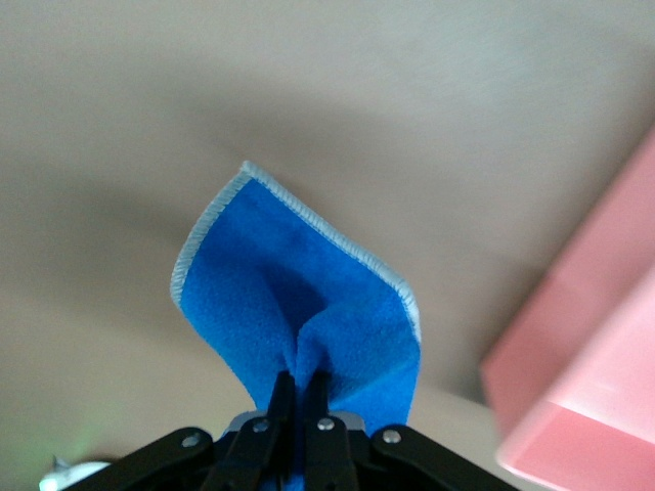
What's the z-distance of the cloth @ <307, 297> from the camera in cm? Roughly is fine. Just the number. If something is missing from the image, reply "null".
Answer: 27
